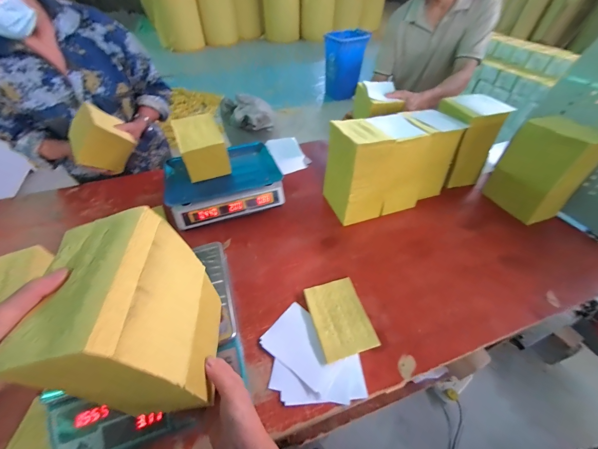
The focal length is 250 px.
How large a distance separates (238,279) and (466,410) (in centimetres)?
148.2

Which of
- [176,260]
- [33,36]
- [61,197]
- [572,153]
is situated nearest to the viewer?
[176,260]

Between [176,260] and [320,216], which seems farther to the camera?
[320,216]

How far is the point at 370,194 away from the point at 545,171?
43.5 centimetres

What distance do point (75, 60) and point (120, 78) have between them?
11.9cm

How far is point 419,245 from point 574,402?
1082 millimetres

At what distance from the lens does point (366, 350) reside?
0.509m

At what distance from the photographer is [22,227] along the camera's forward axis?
2.451ft

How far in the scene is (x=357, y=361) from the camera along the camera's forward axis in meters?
0.492

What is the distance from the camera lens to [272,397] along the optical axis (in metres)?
0.459

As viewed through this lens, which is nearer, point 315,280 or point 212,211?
point 315,280

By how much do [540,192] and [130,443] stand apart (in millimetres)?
1023

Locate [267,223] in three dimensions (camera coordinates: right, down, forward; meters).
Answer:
(-0.091, -0.002, 0.737)

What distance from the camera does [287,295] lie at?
59.1 centimetres

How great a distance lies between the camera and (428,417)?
44.82 inches

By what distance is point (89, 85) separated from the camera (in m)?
0.802

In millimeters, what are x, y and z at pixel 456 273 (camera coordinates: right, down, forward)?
(387, 120, 615)

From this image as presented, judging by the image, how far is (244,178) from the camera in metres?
0.754

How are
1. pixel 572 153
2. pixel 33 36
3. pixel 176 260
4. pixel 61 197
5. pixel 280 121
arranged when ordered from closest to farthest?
1. pixel 176 260
2. pixel 572 153
3. pixel 33 36
4. pixel 61 197
5. pixel 280 121

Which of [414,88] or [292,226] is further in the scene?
[414,88]

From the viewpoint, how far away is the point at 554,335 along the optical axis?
1165 mm

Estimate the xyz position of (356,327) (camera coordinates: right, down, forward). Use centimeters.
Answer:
(12.1, 21.9, 53.4)

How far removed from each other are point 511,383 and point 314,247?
51.93 inches
